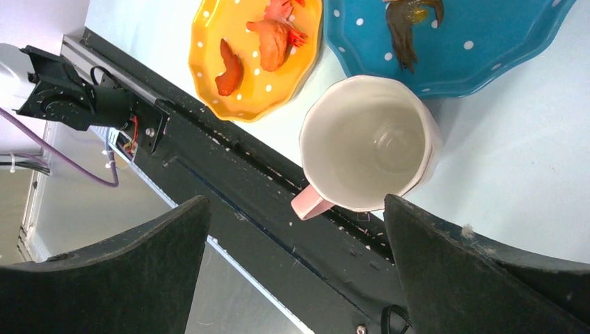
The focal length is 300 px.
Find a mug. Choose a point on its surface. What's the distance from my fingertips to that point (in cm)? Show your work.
Where the fingertips would meet: pixel (296, 202), depth ≈ 14.9 cm
Mug: pixel (364, 143), depth ≈ 25.8 cm
Ahead = object depth − fingertip depth = 25.8 − 14.9 = 10.9 cm
Right of the fingertips ≈ 5.9 cm
Down from the fingertips ≈ -3.8 cm
Total distance = √(ahead² + right² + down²) = √(10.9² + 5.9² + (-3.8)²) = 13.0 cm
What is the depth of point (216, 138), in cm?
41.4
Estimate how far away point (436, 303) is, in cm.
9.5
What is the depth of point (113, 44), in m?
0.545
